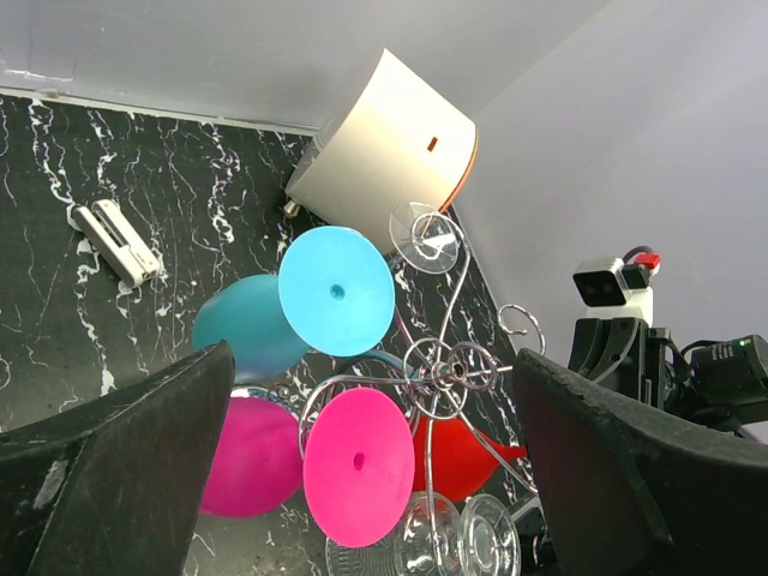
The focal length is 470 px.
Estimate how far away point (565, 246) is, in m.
0.89
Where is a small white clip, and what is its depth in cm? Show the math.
Location: (102, 222)
Edge pixels: (91, 207), (146, 280)
Size in pixels = sqrt((146 - 91)^2 + (280 - 207)^2) = 91 px
Physical size ≈ 10.0 cm
Distance from the camera = focal length * physical size / size in pixels = 470 * 10.0 / 91 = 51.6 cm
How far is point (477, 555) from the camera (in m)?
0.26
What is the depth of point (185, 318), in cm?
55.8
